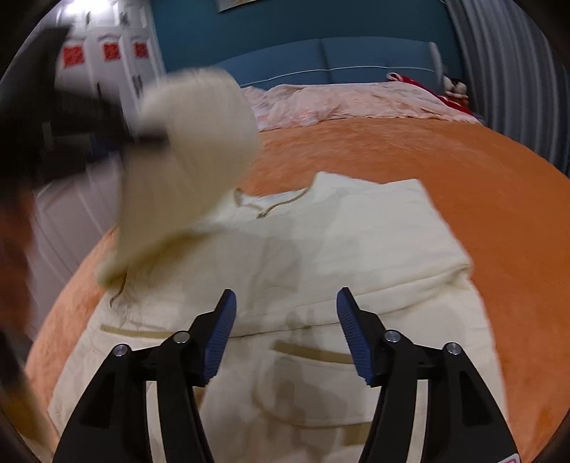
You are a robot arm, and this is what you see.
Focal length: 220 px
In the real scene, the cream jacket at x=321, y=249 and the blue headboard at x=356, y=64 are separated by 1661 mm, point to point.
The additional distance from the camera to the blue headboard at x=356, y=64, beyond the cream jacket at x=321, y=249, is 927 mm.
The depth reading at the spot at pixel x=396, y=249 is 222 mm.
